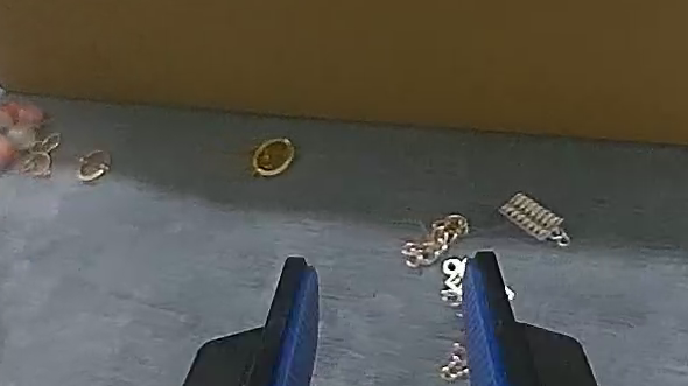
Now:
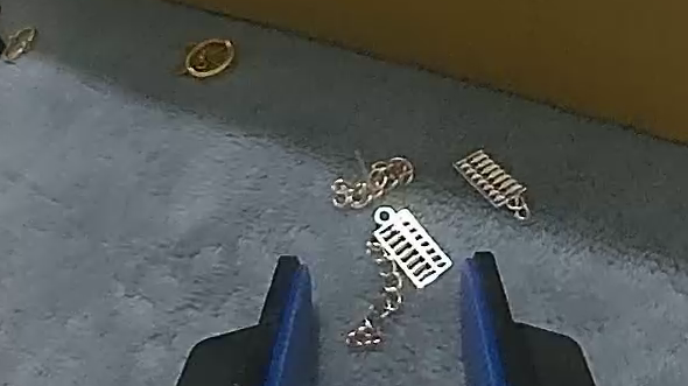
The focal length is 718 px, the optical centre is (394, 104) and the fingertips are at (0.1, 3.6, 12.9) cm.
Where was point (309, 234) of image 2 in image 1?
[390, 296]
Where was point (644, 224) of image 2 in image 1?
[662, 227]
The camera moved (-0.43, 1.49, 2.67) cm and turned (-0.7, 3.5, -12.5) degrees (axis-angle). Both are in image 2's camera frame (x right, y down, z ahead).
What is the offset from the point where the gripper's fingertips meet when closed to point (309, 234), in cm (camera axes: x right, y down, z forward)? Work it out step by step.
Same point in image 1: (390, 296)
Lens distortion: small
Corrected for the turn = (390, 296) rotated by (0.7, -3.5, 12.5) degrees = (306, 277)
Parallax in y = 277 − 234 = 43 px
Pixels from centre = 277 − 104 = 173 px
Depth = (focal length × move down − pixels from centre × move ahead) / parallax = (718 × 1.49 − 173 × 2.67) / 43 = (1069.82 − 461.91) / 43 = 607.91 / 43 = 14.1 cm
Right of the camera = (x − centre x) × depth / focal length = (309 − 394) × 14.1 / 718 = -1.7 cm
Down from the camera = (y − centre y) × depth / focal length = (234 − 104) × 14.1 / 718 = 2.6 cm
From the fingertips = (right, down, depth) − fingertips = (-1.7, 2.6, 14.1) − (0.1, 3.6, 12.9) = (-1.8, -1.0, 1.2) cm
Between the fingers? maybe
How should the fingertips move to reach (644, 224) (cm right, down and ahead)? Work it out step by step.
Same point in image 1: (662, 227)
Lens distortion: significant, but it mostly cancels in the depth
Corrected for the turn = (662, 227) rotated by (0.7, -3.5, 12.5) degrees = (582, 265)
Parallax in x = 582 − 644 = -62 px
Pixels from centre = 582 − 394 = 188 px
Depth = (focal length × move right − pixels from centre × move ahead) / parallax = (718 × (-0.43) − 188 × 2.67) / (-62) = (-308.74 − 501.96) / (-62) = -810.7 / (-62) = 13.1 cm
Right of the camera ≈ 4.8 cm
Down from the camera ≈ 2.3 cm
From the fingertips = (right, down, depth) − fingertips = (4.8, 2.3, 13.1) − (0.1, 3.6, 12.9) = (4.7, -1.3, 0.2) cm
Between the fingers? maybe
